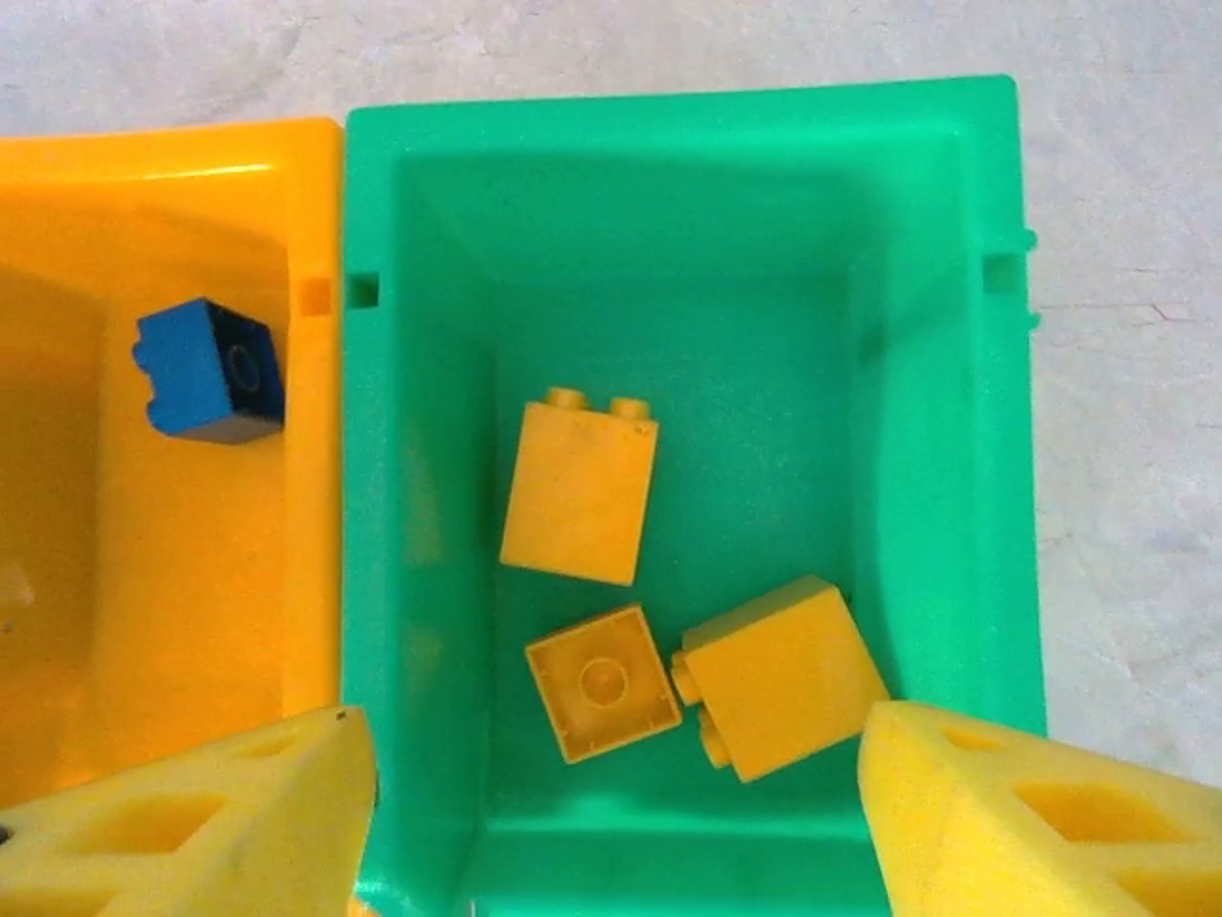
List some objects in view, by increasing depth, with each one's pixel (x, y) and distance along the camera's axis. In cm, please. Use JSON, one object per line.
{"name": "yellow toy brick", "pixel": [787, 675], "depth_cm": 16.8}
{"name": "yellow toy brick", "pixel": [583, 476], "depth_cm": 17.3}
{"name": "blue toy brick", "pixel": [212, 371], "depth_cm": 18.6}
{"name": "yellow toy brick", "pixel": [602, 684], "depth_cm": 19.4}
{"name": "green plastic bin", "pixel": [818, 298], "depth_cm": 20.3}
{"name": "orange plastic bin", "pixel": [159, 595], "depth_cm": 21.6}

